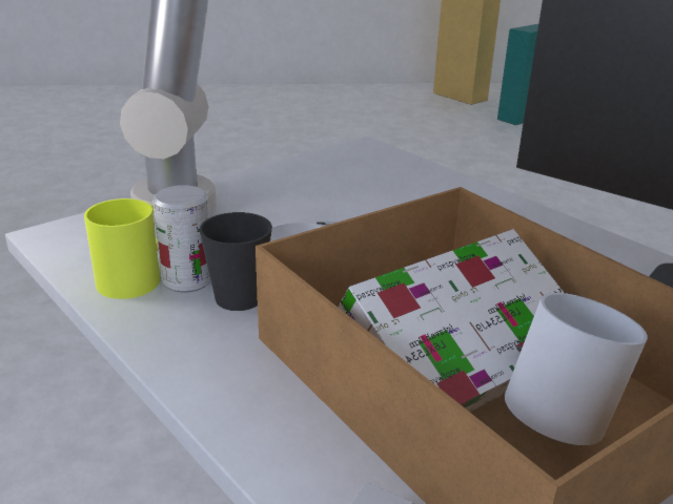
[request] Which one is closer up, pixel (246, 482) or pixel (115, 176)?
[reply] Pixel (246, 482)
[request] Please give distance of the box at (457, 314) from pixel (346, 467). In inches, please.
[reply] Approx. 7.1 inches
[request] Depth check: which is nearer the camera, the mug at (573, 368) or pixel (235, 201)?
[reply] The mug at (573, 368)
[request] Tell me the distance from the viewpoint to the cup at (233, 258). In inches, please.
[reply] Approx. 31.5 inches
